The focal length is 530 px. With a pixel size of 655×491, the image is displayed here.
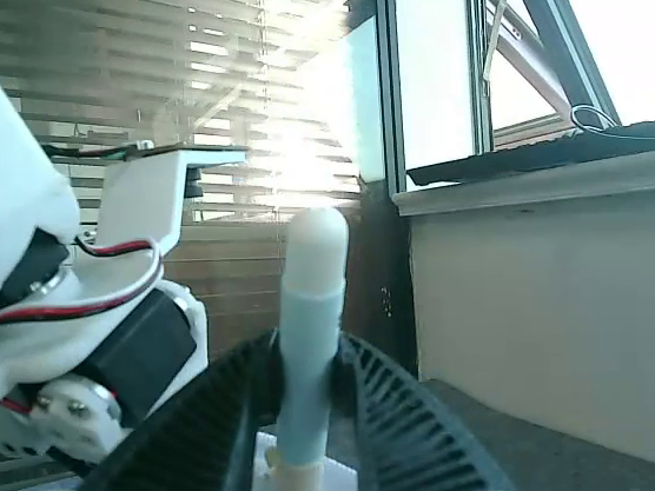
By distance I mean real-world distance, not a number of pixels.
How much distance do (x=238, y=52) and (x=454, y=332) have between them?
45.2cm

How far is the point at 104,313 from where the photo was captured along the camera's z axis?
153mm

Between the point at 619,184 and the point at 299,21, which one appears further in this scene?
the point at 299,21

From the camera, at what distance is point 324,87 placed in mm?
738

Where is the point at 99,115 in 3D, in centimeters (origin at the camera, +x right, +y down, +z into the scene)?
(-25.2, -14.3, 59.4)

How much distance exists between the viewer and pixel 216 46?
662 millimetres

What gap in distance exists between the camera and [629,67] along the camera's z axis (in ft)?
2.761

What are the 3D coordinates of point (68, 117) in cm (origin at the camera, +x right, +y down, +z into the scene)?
(-27.8, -13.8, 58.0)

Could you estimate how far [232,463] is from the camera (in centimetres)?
8.6

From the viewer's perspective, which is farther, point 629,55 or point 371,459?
point 629,55

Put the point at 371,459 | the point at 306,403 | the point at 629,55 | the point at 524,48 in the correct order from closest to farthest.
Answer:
the point at 371,459, the point at 306,403, the point at 629,55, the point at 524,48

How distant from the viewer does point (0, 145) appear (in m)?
0.130

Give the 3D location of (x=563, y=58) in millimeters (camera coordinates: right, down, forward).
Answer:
(396, -314, 885)

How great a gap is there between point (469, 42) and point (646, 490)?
2.174 feet

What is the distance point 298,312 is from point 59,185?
83mm

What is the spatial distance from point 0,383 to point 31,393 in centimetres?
1.1

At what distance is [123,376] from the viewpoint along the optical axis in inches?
6.08

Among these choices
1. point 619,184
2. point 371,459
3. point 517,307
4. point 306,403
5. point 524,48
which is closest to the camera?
point 371,459

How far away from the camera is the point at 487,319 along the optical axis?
0.628 meters

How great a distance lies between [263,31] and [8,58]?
0.972 feet

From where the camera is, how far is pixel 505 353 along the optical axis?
1.991 ft

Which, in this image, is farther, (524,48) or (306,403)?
(524,48)

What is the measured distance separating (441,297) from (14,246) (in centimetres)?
60.9
